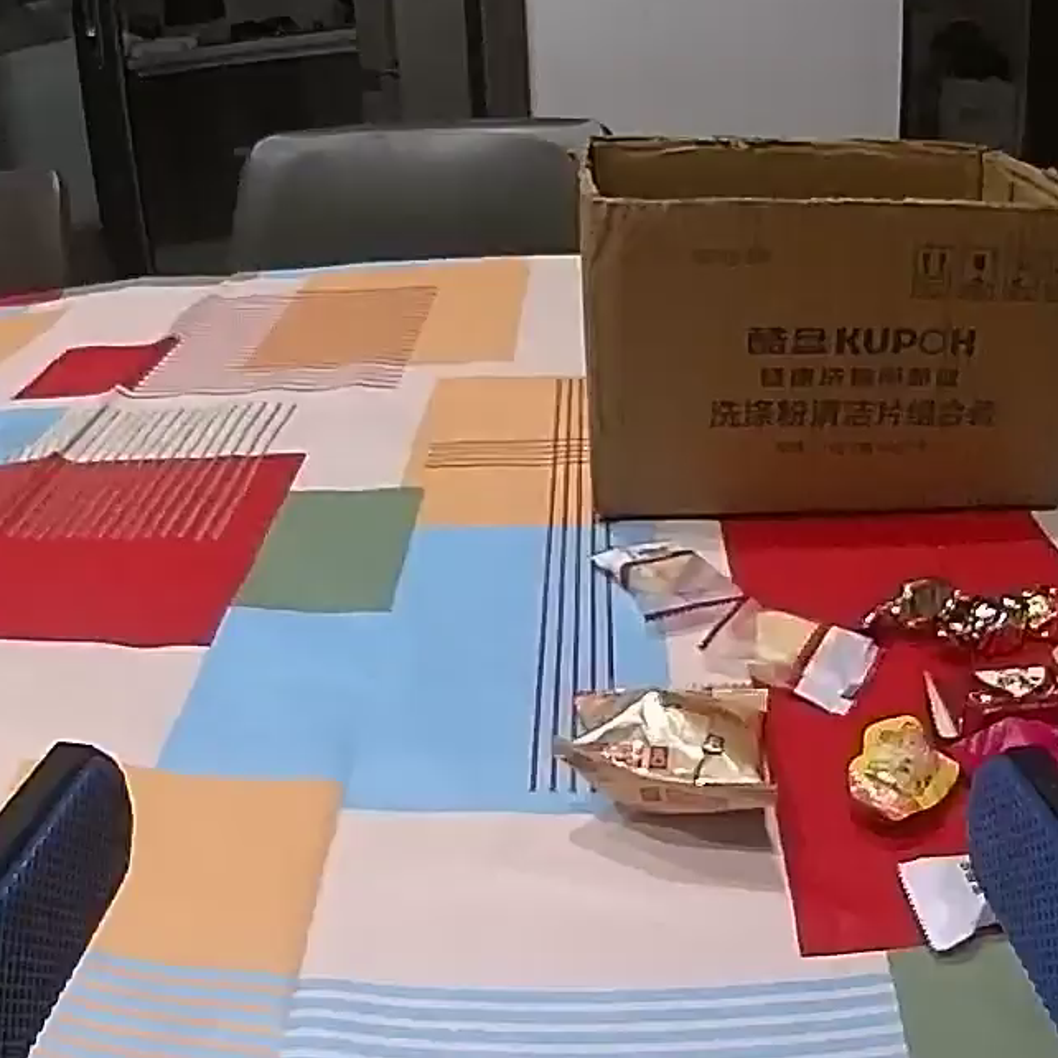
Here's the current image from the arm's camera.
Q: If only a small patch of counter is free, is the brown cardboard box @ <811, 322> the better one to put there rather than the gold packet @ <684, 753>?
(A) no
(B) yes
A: A
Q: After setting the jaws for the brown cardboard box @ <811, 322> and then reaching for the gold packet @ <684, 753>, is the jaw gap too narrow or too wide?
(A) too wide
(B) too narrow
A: A
